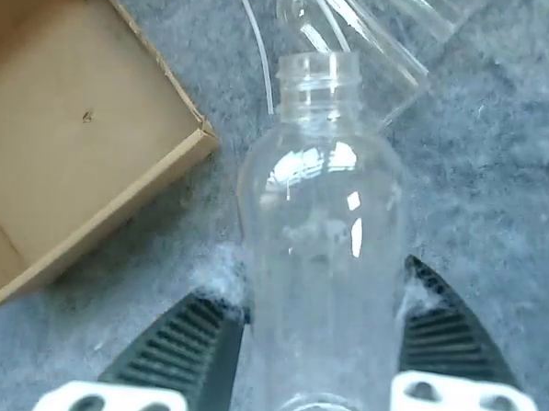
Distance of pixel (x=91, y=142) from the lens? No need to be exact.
~26 cm
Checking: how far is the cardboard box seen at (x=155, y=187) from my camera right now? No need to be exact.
~24 cm
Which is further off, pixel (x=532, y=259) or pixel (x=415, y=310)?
pixel (x=532, y=259)
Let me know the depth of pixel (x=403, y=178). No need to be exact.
~24 cm
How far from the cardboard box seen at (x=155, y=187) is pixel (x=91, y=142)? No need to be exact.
~6 cm
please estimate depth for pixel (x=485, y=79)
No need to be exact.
~24 cm
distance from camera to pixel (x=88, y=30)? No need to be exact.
~27 cm
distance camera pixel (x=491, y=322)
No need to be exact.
~24 cm
